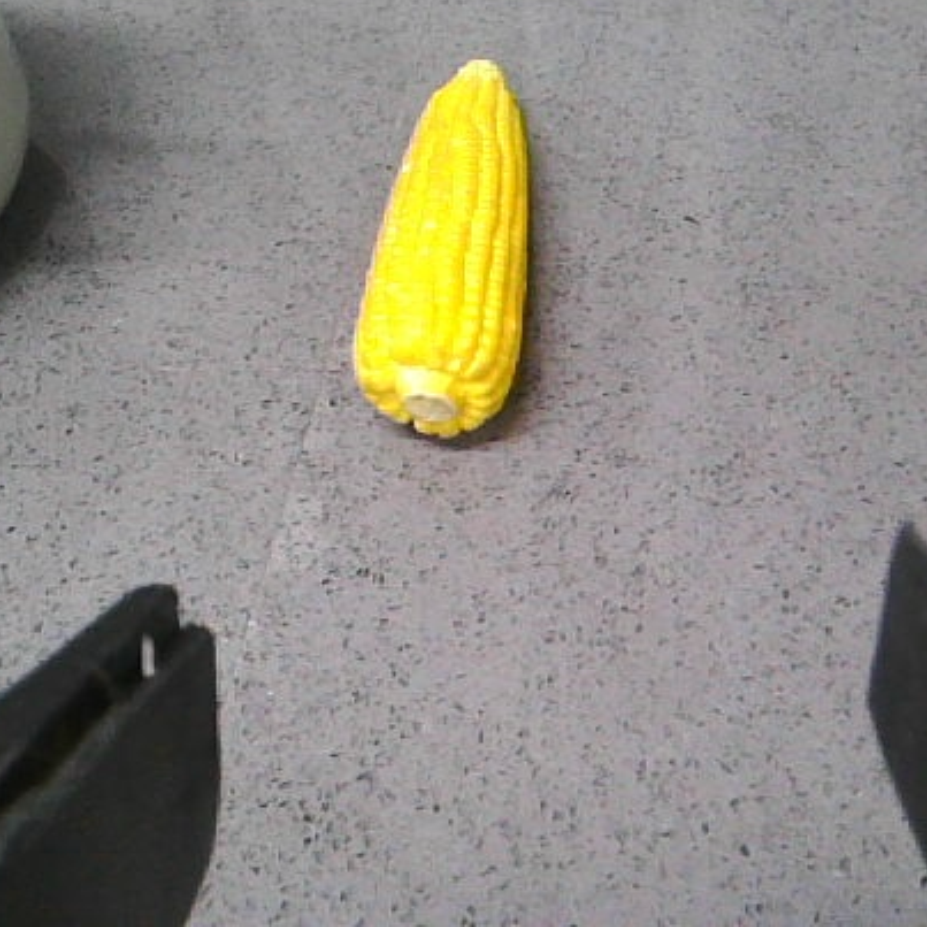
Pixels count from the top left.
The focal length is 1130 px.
Q: Relative to the gripper, how far over to the left or right is the corn? [m] Just the number. Count left as positive.
A: 0.025
Q: After going 0.35 m forward, am I still short of the corn? True or false?
A: False.
